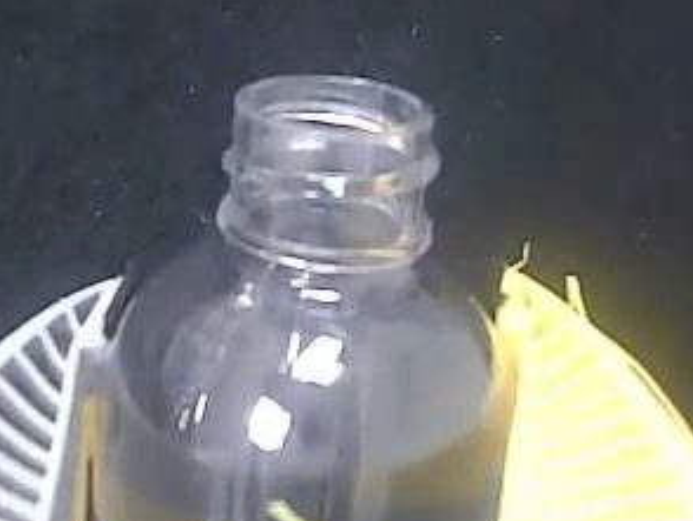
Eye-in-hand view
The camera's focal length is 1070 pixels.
Determine whether pixel (x=470, y=12) is positioned farther from the camera than pixel (x=536, y=350).
=> yep
What's the z-distance of pixel (x=545, y=434) from the camera? Round it. Reply in plain English.
=> About 0.11 m from the camera.
Tell me the distance from the viewpoint to pixel (x=557, y=55). Round it. Reply in plain English.
=> It's 0.22 m away.
distance camera pixel (x=618, y=314)
Round it. Reply in plain English.
=> I'd estimate 0.21 m.
Tell me if pixel (x=81, y=265) is nearer to the camera than 0.08 m.
=> nope
